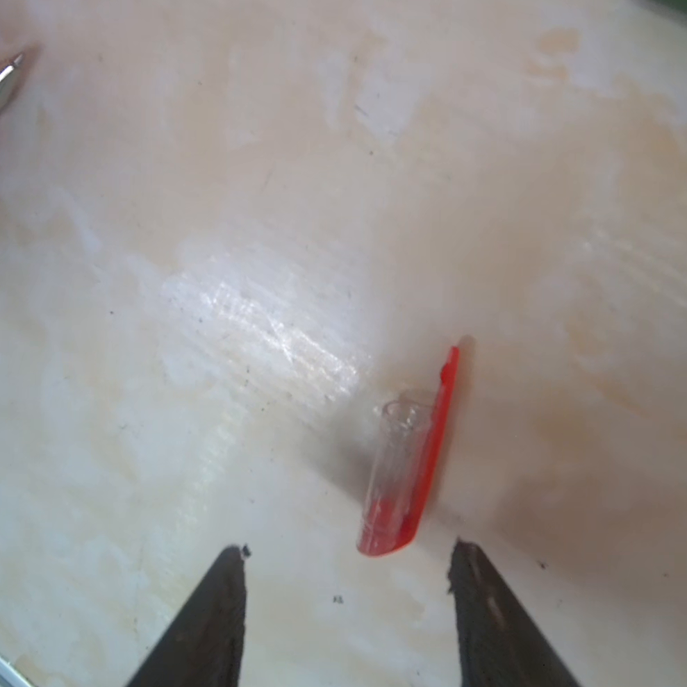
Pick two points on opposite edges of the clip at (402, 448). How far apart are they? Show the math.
Actual size ≈ 1.4 cm
Endpoints: (380, 444), (441, 455)
Size in the image = √((441 − 380)² + (455 − 444)²) = 62 px
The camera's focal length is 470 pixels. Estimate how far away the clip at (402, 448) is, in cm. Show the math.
Depth = focal length × actual size ÷ size in the image = 470 × 1.4 ÷ 62 = 10.6 cm
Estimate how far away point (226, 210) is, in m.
0.113
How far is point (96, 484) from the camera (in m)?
0.148
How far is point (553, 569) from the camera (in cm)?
10.4
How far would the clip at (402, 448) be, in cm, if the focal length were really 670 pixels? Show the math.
Depth = focal length × actual size ÷ size in the image = 670 × 1.4 ÷ 62 = 15.1 cm
